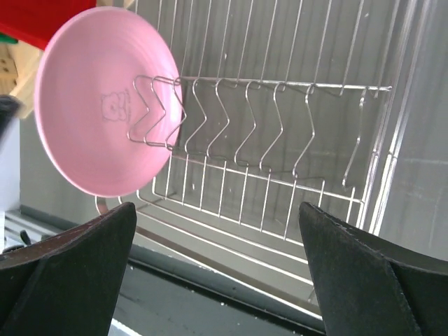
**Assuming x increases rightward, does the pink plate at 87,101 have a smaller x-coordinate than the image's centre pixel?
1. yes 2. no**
1.

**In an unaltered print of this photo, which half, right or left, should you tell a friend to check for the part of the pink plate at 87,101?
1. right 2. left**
2.

